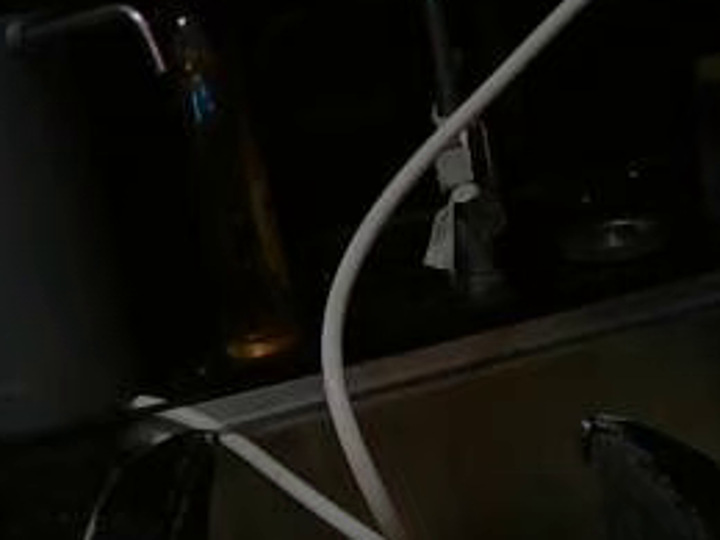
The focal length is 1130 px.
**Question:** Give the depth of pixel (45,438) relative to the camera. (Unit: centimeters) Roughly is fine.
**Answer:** about 65 centimeters

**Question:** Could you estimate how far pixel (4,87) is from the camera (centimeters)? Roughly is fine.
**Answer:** about 61 centimeters

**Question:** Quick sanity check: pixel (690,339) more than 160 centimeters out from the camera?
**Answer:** no

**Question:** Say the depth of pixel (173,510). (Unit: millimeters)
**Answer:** about 89 millimeters

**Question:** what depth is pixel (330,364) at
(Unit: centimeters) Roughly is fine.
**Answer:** about 55 centimeters

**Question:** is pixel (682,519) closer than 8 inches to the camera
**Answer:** yes

